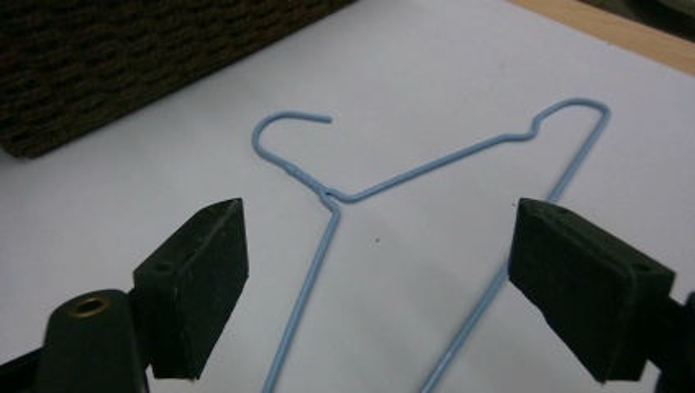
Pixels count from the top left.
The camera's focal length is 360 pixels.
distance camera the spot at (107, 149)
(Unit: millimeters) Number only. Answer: 265
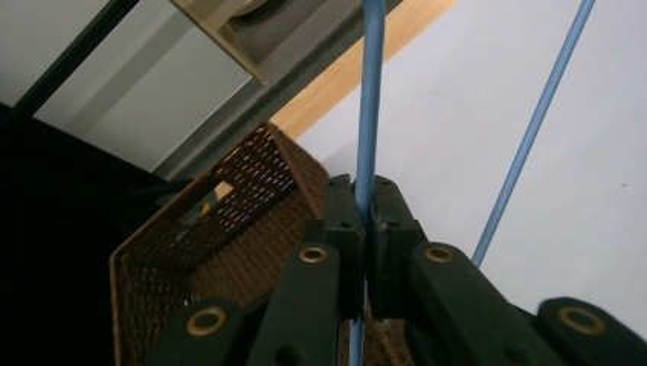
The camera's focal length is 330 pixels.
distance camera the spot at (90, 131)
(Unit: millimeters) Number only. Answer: 1250
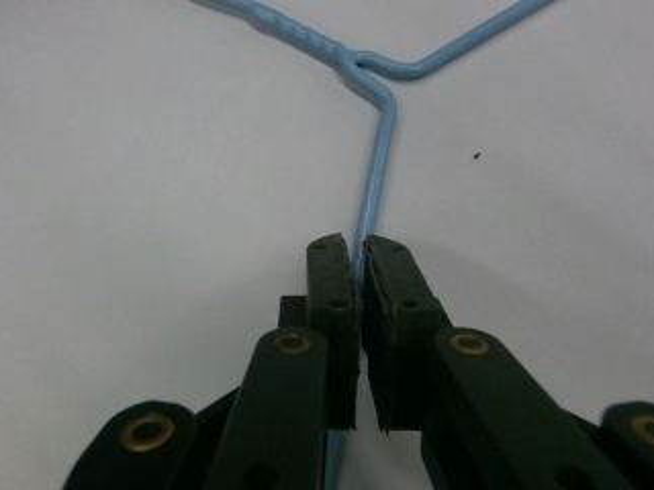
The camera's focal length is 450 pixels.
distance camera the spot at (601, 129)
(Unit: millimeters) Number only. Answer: 123
